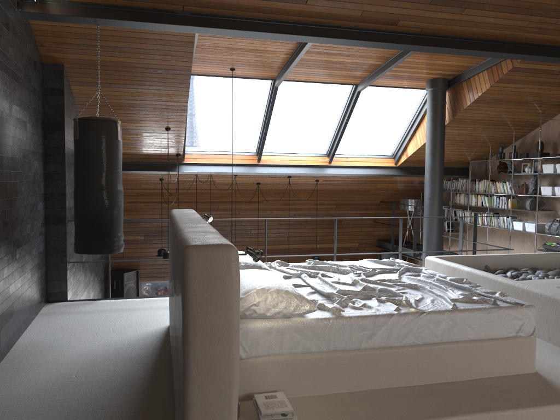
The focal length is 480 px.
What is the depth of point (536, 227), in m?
7.548
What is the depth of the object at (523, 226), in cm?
787.5
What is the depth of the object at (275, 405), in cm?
247.2
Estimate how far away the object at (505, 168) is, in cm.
831.4
